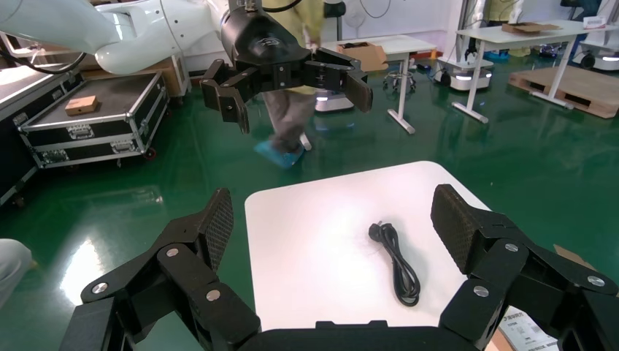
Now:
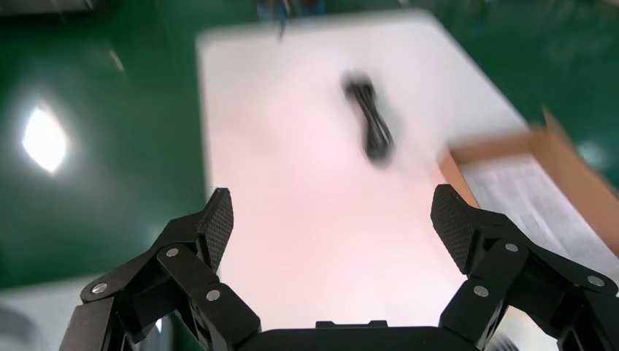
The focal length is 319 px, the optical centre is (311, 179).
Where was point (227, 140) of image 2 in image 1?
[271, 289]
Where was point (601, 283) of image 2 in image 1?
on the gripper
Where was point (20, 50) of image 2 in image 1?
[82, 197]
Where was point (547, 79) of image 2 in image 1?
[559, 195]
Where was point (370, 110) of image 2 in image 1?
[395, 256]
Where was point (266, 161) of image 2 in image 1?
[306, 309]
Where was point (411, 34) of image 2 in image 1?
[421, 180]
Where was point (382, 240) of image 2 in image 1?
out of view
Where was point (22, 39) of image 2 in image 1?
[85, 189]
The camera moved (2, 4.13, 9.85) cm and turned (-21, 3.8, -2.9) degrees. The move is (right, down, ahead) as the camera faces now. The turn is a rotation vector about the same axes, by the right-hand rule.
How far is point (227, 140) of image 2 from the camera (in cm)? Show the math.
Match in image 1: (271, 289)
Lens distortion: small
Corrected for the turn = (271, 289) rotated by (21, -3.8, 2.9) degrees = (249, 166)
Parallax in y = 166 - 140 = 26 px
Pixels from centre = 166 - 179 = -13 px
Depth = (focal length * move down - pixels from centre * move ahead) / parallax = (319 * 4.13 - (-13) * 9.85) / 26 = (1317.47 - (-128.05)) / 26 = 1445.52 / 26 = 55.6 cm
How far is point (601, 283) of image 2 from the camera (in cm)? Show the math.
Match in image 1: it moves with the camera, so can't triangulate
Depth by eye ≈ 8.7 cm
